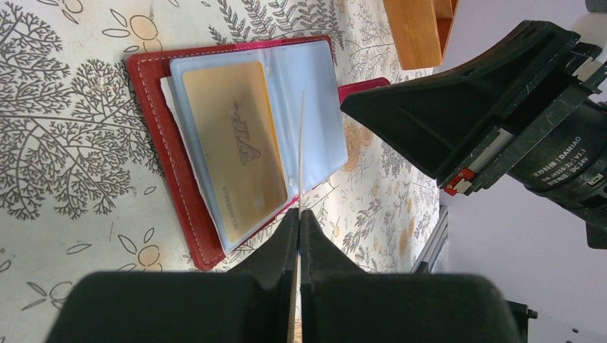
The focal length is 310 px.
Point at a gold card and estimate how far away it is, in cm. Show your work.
Location: (228, 98)
Opposite edges: (220, 66), (261, 220)
Span in the image = √((261 − 220)² + (220 − 66)²) = 159 px
Actual span ≈ 8.4 cm
Distance = focal length × actual span / span in the image = 310 × 8.4 / 159 = 16.4 cm
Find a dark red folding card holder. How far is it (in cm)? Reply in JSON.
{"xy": [148, 68], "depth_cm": 12.2}
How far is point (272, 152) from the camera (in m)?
0.182
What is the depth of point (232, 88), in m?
0.152
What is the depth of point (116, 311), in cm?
3.1
